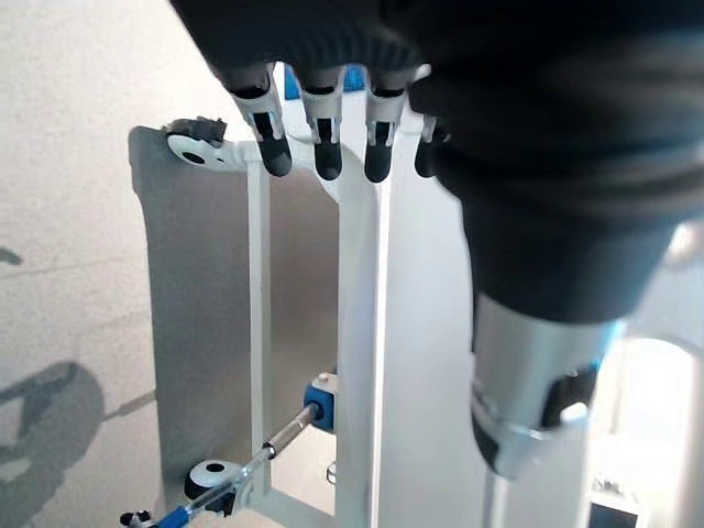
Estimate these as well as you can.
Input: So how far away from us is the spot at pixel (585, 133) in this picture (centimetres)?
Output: ~4.7 centimetres
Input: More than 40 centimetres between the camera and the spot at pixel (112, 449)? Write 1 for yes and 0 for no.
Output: 1
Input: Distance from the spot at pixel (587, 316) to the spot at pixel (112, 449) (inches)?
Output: ~31.3 inches
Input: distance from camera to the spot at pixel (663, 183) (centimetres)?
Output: ~5.0 centimetres
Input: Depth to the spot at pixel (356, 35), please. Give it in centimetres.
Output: ~6.1 centimetres
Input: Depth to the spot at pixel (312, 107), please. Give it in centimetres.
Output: ~15.3 centimetres
